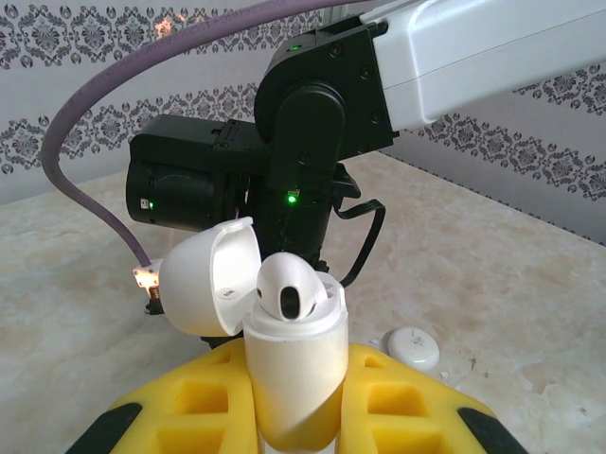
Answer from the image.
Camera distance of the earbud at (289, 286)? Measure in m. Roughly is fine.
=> Approximately 0.07 m.
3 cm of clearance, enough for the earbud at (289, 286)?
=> Yes.
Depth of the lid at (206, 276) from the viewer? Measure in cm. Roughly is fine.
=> Approximately 7 cm.
